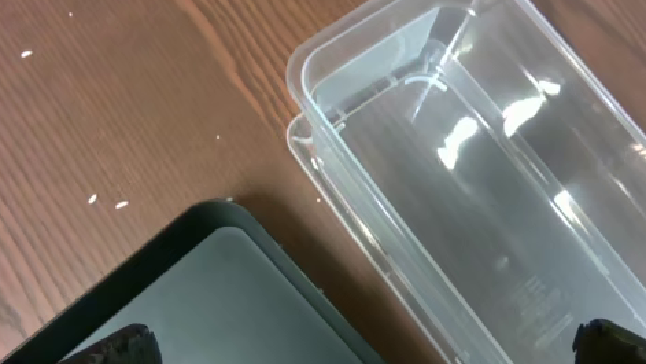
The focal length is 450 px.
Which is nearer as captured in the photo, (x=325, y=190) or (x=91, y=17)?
(x=325, y=190)

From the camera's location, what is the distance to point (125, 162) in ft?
1.00

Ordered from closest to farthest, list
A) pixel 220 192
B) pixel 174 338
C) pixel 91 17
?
pixel 174 338 < pixel 220 192 < pixel 91 17

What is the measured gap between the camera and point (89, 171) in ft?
0.99

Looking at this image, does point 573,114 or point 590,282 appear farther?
point 573,114

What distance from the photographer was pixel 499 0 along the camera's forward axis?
0.31 metres

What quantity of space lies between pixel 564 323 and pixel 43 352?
32.0 cm

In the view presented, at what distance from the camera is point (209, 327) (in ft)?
0.92

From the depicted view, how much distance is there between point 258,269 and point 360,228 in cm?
7.1

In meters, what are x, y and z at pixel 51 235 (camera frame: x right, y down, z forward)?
(-0.168, 0.033, 0.291)

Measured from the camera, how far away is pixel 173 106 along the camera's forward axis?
316mm

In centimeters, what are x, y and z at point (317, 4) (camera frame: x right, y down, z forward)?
(-0.3, -13.5, 34.3)

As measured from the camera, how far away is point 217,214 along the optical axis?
11.30 inches

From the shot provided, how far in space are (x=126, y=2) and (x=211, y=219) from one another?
17.6 centimetres

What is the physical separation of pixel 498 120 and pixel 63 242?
30.4 cm

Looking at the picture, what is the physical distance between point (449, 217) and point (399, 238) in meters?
0.10

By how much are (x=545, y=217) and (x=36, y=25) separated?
382 mm

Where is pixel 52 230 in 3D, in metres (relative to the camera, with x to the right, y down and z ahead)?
(-0.167, 0.030, 0.292)

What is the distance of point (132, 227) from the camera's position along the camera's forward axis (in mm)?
294

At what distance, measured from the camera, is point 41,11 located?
330 millimetres

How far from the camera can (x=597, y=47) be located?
34.7cm

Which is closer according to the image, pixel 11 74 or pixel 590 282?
pixel 590 282

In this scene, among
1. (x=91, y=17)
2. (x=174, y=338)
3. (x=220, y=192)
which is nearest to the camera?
(x=174, y=338)
